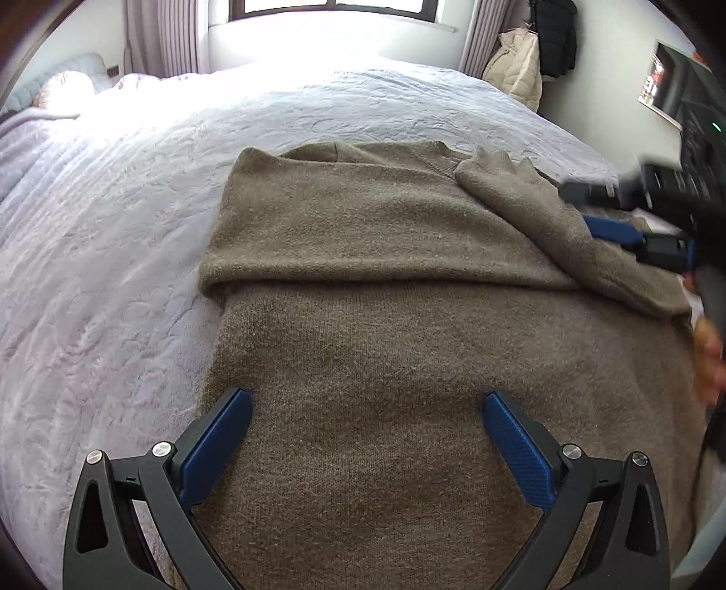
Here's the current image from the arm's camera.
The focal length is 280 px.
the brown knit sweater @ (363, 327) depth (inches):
4.6
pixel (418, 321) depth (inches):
4.8
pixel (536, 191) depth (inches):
7.4
